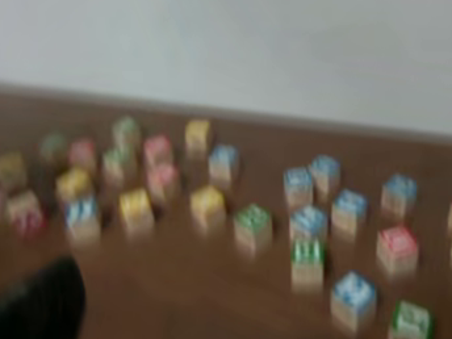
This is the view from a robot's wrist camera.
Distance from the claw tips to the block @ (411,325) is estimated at 30 centimeters.
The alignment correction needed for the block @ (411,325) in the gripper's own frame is 10 centimeters to the right and 22 centimeters down.
